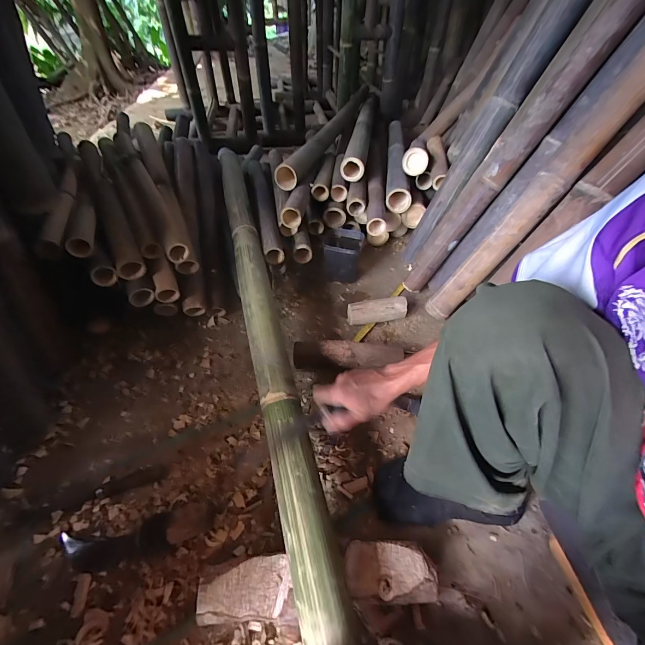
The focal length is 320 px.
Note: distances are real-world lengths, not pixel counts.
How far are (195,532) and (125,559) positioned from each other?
113 millimetres

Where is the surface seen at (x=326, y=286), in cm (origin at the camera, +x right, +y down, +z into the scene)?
(1.2, -10.9, 96.2)

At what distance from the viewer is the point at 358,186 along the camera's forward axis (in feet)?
3.162

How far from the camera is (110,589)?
468 millimetres

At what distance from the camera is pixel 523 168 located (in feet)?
2.239

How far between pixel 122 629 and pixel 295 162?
1.066 m

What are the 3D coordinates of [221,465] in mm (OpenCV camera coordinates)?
(-189, 268, 592)

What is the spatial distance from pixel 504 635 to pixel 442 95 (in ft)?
7.417

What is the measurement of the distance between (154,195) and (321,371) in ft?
2.088

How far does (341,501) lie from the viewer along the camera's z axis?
0.556m

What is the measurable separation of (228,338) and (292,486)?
44.3 centimetres

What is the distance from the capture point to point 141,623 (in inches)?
17.27

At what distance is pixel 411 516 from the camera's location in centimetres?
52.2

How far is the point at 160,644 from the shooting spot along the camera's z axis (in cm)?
42.9

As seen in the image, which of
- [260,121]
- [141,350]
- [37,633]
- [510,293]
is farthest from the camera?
[260,121]

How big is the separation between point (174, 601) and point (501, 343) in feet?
1.871

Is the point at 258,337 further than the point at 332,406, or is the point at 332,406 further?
the point at 258,337

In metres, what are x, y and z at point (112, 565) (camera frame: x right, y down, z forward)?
(-0.325, 0.376, 0.487)

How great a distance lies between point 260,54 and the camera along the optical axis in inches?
61.22

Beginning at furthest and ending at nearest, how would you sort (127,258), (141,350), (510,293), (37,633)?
1. (141,350)
2. (127,258)
3. (37,633)
4. (510,293)

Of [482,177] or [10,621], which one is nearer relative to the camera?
[10,621]

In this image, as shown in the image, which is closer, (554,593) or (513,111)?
(554,593)

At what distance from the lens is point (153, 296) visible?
28.25 inches
